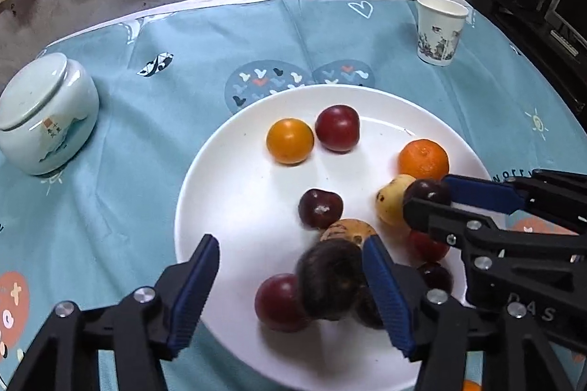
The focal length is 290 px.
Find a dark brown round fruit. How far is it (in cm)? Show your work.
Pixel: (319, 208)
Opposite edges: (298, 203), (341, 214)
Apparent size = sqrt((341 - 298)^2 + (214 - 203)^2) = 44 px
True size ≈ 3.1 cm
Distance = focal length * true size / apparent size = 290 * 3.1 / 44 = 20.4 cm
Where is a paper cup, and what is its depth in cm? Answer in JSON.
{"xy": [440, 17], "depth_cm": 28.3}
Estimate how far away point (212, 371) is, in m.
0.151
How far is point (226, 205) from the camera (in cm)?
21.6
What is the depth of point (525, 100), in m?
0.303
